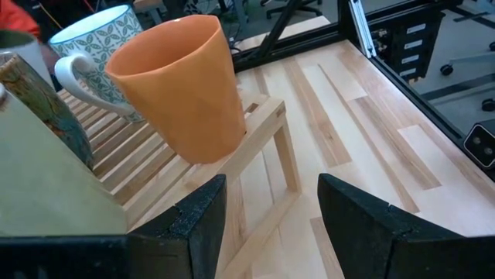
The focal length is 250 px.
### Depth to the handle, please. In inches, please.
That's 8.3 inches.

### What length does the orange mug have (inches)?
close to 4.7 inches

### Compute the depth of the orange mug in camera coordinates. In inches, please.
5.9 inches or so.

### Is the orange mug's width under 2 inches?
no

